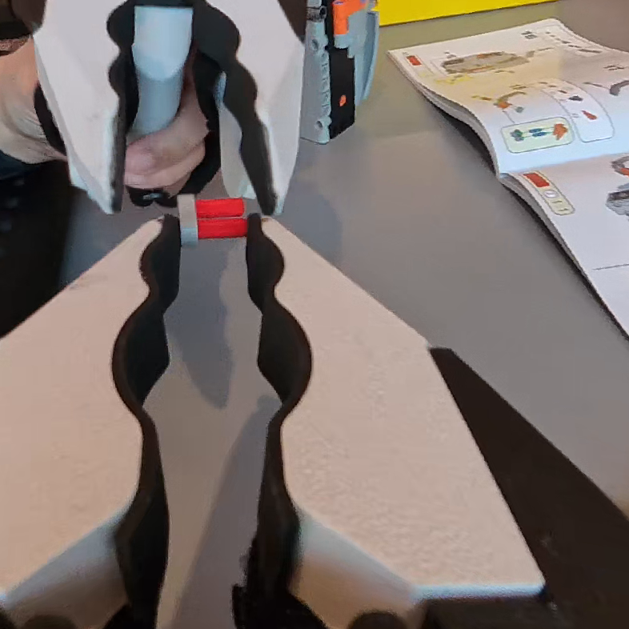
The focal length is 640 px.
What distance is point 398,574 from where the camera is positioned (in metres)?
0.068

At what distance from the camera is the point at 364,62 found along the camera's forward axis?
15.57 inches

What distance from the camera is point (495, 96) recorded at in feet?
1.253

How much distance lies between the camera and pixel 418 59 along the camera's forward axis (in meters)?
0.463

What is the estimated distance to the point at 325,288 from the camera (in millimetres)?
110

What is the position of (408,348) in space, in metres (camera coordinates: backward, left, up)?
(-0.099, -0.013, -0.005)

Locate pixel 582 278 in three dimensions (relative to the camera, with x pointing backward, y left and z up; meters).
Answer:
(-0.296, -0.112, 0.017)

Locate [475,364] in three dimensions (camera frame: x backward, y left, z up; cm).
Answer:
(-26.2, -6.0, -1.8)

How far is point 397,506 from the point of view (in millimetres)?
76

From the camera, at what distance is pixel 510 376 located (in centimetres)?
25.8

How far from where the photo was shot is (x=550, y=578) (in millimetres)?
71

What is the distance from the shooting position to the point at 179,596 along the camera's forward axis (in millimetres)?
199
